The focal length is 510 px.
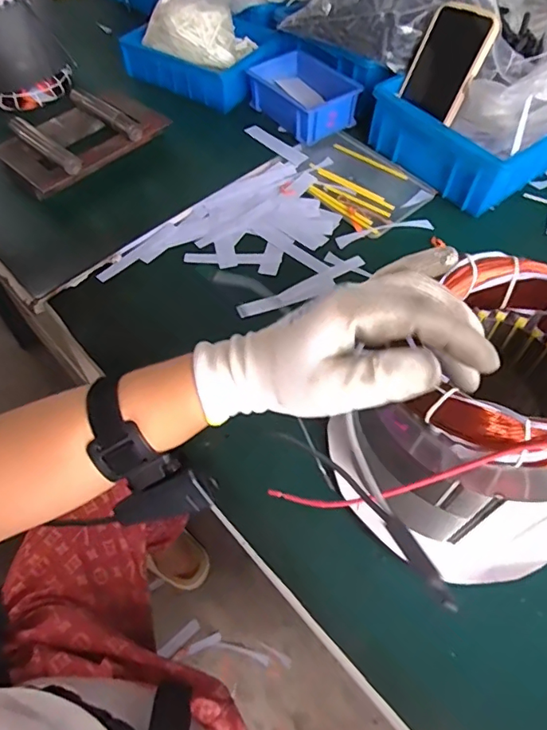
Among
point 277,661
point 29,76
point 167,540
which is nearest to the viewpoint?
point 29,76

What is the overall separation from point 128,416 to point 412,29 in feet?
1.92

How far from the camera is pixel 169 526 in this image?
34.61 inches

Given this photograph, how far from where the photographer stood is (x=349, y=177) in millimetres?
648

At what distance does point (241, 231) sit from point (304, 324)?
0.35 m

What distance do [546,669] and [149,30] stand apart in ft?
2.85

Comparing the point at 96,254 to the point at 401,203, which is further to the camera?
the point at 401,203

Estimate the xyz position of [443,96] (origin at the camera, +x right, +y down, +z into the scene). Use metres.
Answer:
(0.206, -0.327, 0.601)

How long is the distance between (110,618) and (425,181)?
64.4 centimetres

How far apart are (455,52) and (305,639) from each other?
3.442 feet

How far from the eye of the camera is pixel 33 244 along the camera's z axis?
0.58m

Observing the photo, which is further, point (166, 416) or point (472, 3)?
point (472, 3)

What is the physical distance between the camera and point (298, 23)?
642 millimetres

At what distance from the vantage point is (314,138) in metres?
0.66

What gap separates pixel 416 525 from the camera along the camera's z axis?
0.38 m

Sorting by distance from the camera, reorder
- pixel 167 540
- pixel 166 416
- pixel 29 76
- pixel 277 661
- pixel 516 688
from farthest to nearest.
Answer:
pixel 277 661
pixel 167 540
pixel 29 76
pixel 516 688
pixel 166 416

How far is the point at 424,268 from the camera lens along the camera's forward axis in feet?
1.00

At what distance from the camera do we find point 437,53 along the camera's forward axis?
59.9 centimetres

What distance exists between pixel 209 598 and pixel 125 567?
1.729 feet

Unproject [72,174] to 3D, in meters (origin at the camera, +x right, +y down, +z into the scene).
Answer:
(-0.245, -0.232, 0.590)

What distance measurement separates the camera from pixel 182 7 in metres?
0.67

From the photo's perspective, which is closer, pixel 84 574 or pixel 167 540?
pixel 84 574

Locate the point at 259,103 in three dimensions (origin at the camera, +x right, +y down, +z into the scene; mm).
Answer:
(-21, -382, 709)
